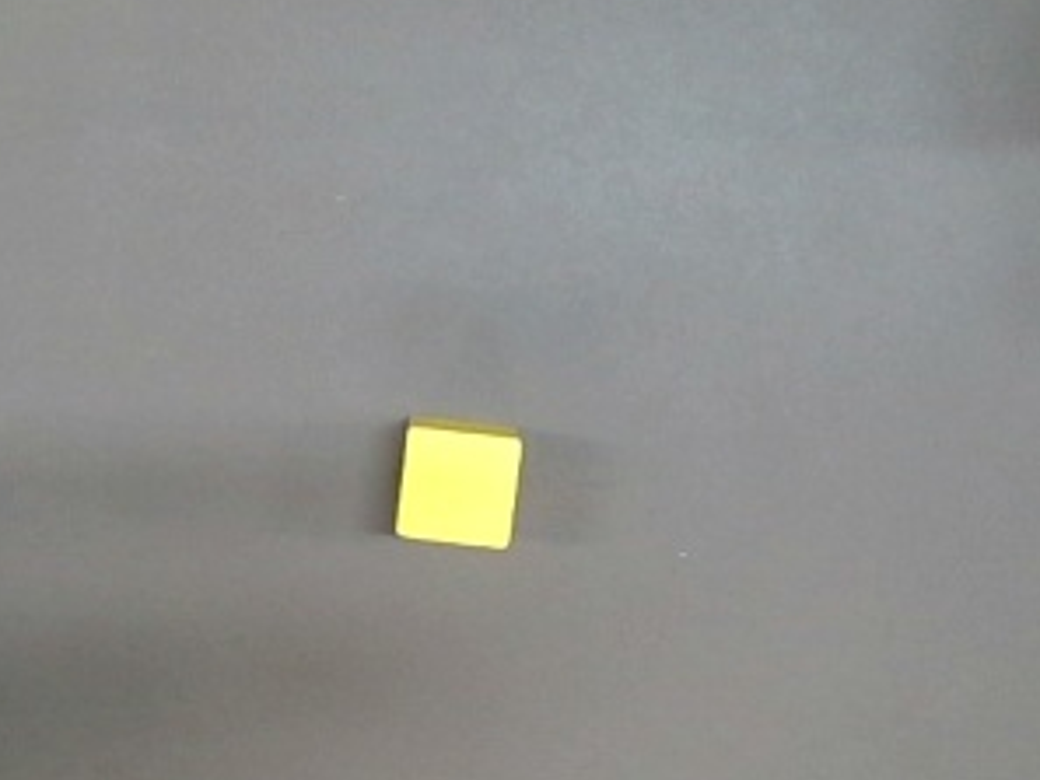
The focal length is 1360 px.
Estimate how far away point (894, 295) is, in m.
0.623
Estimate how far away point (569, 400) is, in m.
0.632
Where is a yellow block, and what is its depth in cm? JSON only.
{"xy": [460, 466], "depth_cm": 58.9}
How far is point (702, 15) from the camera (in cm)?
60.6
